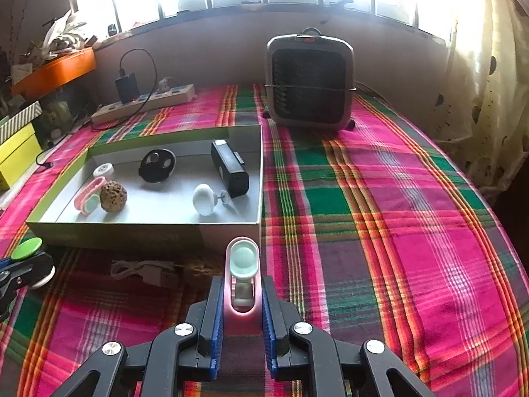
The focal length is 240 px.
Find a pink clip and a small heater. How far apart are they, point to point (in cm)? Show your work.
Pink clip: at (242, 270), depth ≈ 11.5 cm
Small heater: at (308, 66), depth ≈ 23.7 cm
Difference across the image ≈ 23.1 cm
Depth difference = 23.7 - 11.5 = 12.2 cm
Distance = √(difference across the image² + depth difference²) = √(23.1² + 12.2²) = 26.1 cm
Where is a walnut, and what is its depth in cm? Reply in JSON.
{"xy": [113, 195], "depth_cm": 20.7}
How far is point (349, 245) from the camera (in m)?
0.169
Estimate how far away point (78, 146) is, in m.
0.387
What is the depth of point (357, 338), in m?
0.121
